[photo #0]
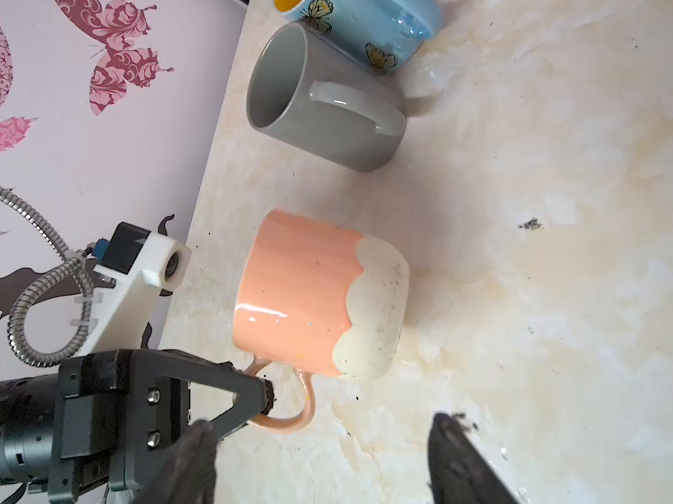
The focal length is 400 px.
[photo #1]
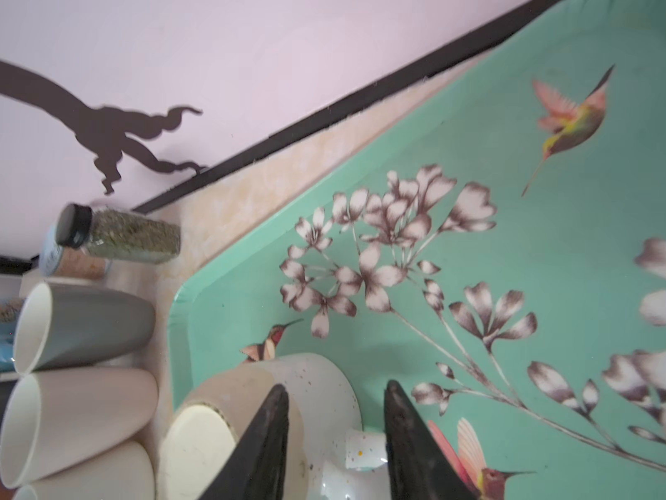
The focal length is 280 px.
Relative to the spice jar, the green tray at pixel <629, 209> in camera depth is closer.
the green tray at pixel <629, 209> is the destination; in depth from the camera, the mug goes closer
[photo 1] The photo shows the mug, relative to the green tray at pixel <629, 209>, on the left.
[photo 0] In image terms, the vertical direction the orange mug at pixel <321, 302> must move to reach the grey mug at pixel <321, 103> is up.
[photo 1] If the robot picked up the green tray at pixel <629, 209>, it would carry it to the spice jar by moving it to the left in the frame.
